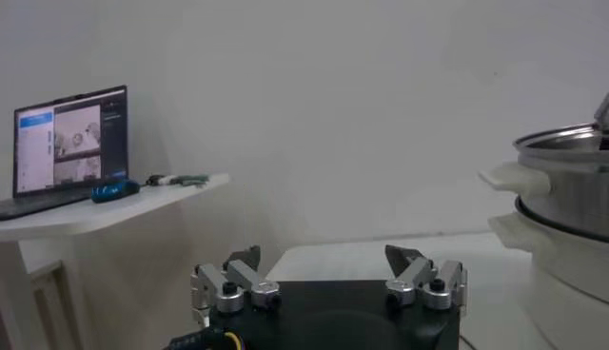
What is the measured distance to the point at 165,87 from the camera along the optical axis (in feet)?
2.598

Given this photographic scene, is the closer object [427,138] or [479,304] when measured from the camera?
[479,304]

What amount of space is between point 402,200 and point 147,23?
0.755 meters

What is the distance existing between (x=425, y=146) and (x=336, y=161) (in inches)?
7.73

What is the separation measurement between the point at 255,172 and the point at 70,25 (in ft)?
2.108

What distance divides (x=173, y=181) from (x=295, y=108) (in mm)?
307

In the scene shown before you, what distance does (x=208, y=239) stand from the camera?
2.751 feet

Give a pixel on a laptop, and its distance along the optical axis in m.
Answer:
(71, 138), 0.737 m

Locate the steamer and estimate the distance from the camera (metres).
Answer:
(566, 190), 0.264 metres

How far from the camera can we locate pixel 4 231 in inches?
15.37

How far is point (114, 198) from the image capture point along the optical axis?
1.646 ft

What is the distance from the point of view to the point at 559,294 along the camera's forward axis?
0.968ft

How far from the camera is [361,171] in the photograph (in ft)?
2.336

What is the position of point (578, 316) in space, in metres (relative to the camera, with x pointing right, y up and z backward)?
(0.243, -0.124, -0.279)

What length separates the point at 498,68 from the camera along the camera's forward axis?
1.995 ft

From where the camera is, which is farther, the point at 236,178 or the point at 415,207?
the point at 236,178

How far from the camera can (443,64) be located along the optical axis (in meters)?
0.630

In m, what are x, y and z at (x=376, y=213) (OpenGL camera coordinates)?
(0.159, -0.082, -0.721)

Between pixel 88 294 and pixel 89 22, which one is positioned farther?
pixel 88 294
